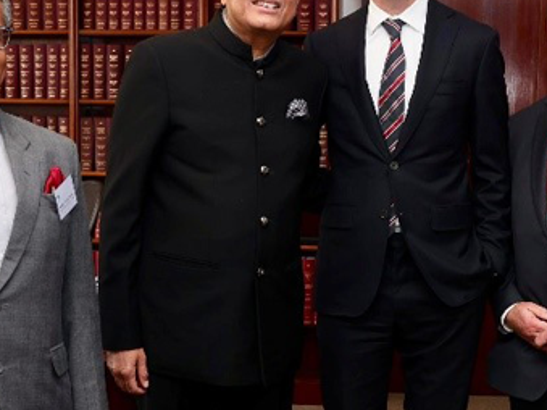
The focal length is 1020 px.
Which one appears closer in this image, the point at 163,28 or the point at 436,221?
the point at 436,221

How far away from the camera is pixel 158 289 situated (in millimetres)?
2302

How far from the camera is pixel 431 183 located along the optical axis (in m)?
2.42

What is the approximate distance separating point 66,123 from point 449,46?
3148 millimetres

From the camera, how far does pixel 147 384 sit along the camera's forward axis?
2329 mm

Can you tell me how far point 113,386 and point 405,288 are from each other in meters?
0.79

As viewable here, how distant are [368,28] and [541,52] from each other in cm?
283

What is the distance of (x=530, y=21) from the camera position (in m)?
5.08

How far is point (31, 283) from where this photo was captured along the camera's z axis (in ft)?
6.30

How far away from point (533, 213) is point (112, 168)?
3.32 ft

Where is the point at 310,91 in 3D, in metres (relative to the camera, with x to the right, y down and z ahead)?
(0.09, -0.27, 2.38)

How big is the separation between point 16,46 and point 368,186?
319cm

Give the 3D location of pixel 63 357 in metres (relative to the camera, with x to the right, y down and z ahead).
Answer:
(-0.40, 0.29, 2.00)

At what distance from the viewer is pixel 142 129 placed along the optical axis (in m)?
2.26

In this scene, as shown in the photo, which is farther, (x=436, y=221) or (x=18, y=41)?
(x=18, y=41)

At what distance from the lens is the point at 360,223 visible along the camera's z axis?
2422mm

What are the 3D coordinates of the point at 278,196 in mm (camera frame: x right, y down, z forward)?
(13, -21, 2307)

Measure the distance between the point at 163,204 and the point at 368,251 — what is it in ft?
1.64

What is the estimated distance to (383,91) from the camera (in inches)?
96.8

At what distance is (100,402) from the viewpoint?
6.73 feet
